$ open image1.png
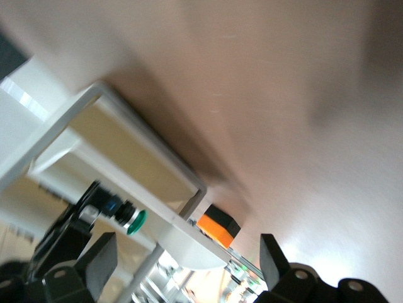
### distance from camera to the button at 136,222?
approximately 0.332 meters

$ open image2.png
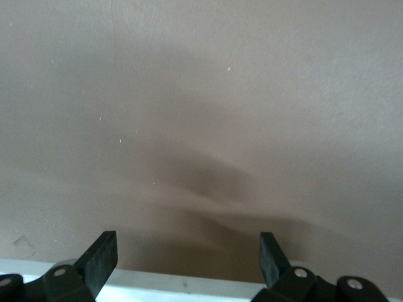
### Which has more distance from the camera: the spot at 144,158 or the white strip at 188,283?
the spot at 144,158

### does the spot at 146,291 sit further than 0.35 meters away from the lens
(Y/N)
N

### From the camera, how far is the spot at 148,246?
approximately 0.242 meters

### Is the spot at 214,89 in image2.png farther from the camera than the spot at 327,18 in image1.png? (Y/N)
Y

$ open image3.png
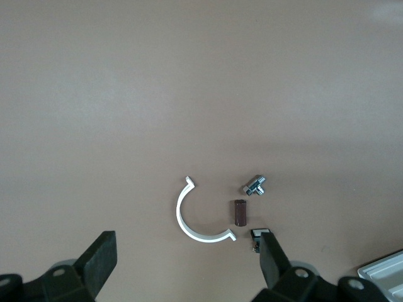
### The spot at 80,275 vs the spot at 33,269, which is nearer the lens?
the spot at 80,275

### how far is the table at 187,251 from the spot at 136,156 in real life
approximately 0.277 meters

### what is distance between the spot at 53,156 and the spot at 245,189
approximately 0.478 meters

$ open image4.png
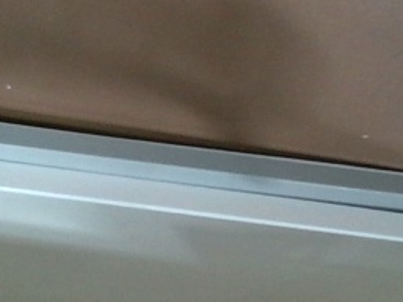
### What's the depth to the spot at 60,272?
approximately 0.231 meters

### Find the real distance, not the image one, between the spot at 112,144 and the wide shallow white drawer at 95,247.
approximately 0.040 meters

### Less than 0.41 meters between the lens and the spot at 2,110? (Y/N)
Y

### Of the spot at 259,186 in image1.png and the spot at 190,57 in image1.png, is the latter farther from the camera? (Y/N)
N

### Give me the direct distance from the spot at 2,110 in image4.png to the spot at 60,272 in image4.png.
approximately 0.066 meters

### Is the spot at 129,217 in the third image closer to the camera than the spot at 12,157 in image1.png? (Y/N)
N

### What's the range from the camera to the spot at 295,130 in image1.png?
approximately 0.161 meters

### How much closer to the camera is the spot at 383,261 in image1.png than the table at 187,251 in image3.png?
0.403 meters

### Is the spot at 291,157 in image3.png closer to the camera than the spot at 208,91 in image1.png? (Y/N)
N

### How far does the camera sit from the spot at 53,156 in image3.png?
approximately 0.590 meters

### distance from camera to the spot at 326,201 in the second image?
approximately 0.204 meters

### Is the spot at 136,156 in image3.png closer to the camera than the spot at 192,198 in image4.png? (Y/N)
N

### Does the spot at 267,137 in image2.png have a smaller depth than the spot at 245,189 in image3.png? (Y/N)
Y

